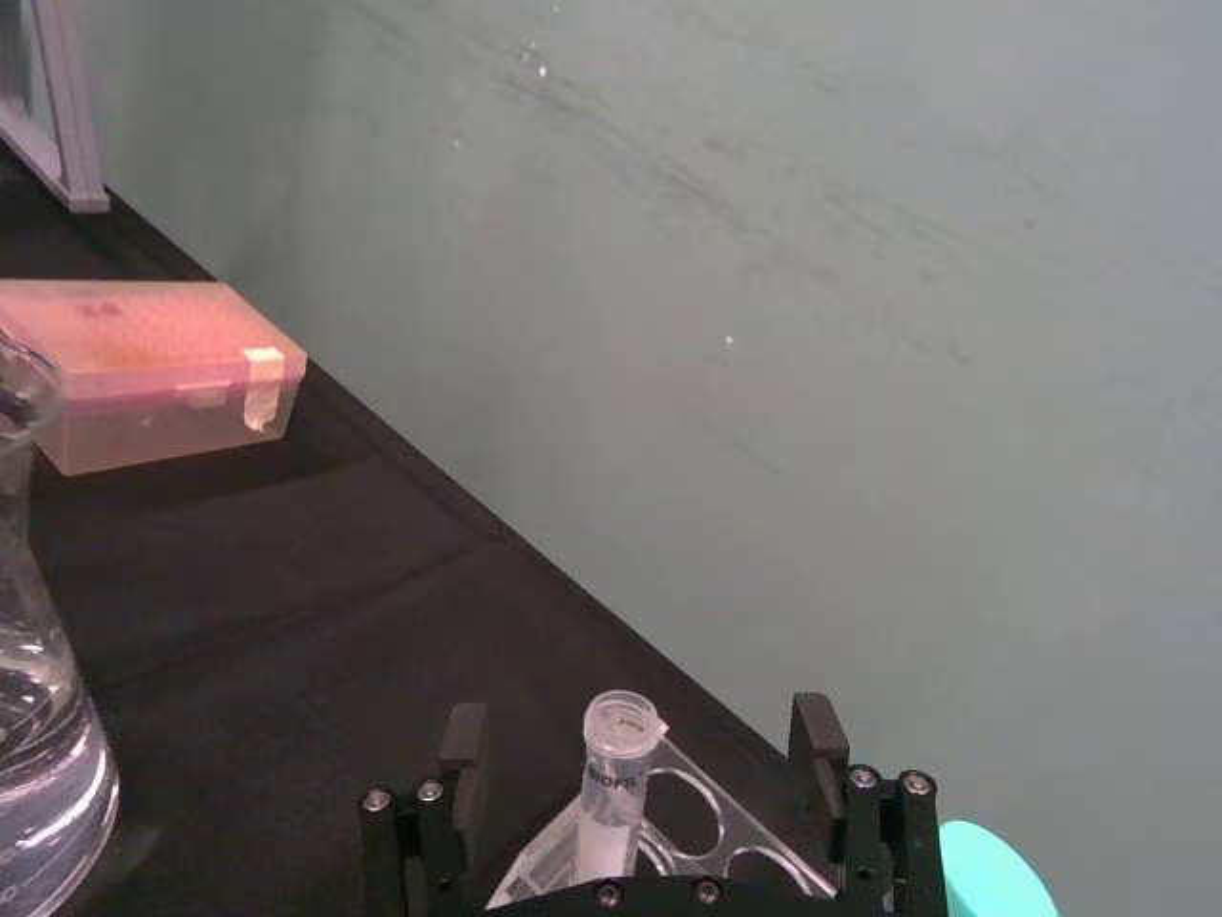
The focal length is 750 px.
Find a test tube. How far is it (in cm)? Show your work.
Pixel: (625, 730)
Opposite edges: (583, 786), (646, 790)
Size in the image = √((646 − 583)² + (790 − 786)²) = 63 px
Real size ≈ 1.6 cm
Distance = focal length × real size / size in the image = 750 × 1.6 / 63 = 19.0 cm
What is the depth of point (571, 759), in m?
0.325
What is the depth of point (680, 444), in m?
0.773
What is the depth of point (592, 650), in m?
0.380
